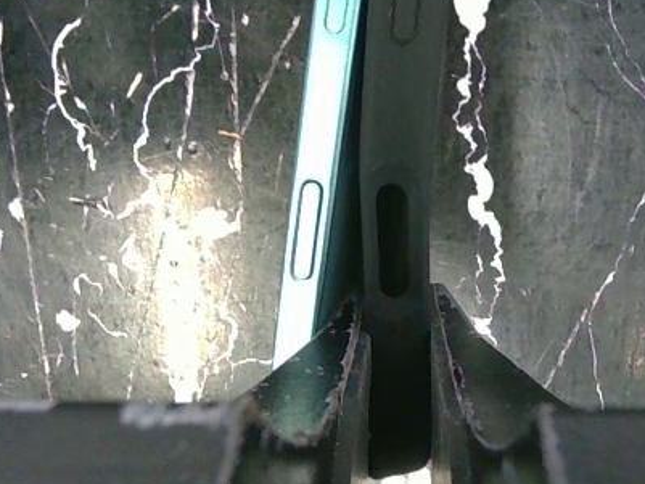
Input: Is the teal-edged phone to the gripper's left or to its right? Reply in plain English.
Output: To bring the tool in line with the teal-edged phone, nudge it left.
Input: Looking at this photo, what's the depth of the teal-edged phone? Reply in plain English.
Output: The range from the camera to the teal-edged phone is 0.099 m.
Input: How far would the fingers have to move in a straight line to touch the black phone case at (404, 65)? Reply in plain English.
Output: The gap between the jaw tips and the black phone case is about 0.067 m.
